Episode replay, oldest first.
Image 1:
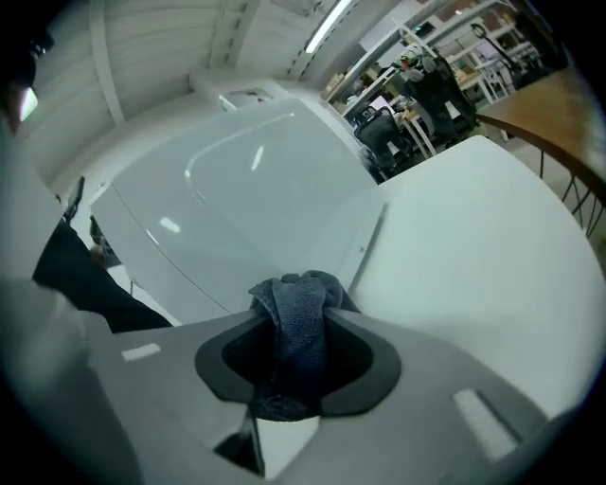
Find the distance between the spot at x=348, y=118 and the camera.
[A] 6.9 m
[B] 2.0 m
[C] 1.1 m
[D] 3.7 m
B
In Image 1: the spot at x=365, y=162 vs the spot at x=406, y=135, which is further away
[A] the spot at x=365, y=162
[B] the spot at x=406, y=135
A
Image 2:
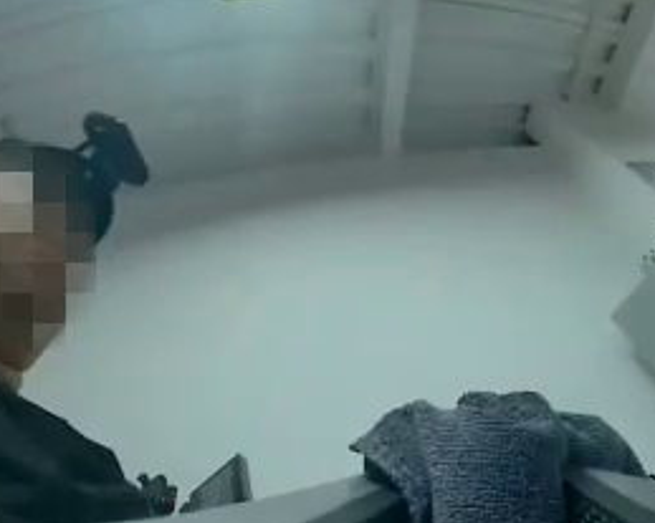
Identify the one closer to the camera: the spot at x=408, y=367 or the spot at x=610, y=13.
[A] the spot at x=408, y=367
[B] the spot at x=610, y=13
A
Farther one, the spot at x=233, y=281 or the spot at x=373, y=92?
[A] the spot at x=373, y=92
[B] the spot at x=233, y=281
A
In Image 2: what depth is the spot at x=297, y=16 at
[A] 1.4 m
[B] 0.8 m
A
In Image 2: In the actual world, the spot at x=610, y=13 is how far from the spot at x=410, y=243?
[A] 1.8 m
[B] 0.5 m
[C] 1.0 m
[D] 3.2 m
A
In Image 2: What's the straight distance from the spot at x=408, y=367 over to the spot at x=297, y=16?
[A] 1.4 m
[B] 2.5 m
A
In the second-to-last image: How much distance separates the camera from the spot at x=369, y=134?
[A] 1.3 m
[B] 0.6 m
A
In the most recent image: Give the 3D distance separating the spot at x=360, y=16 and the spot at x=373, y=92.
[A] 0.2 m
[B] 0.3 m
B
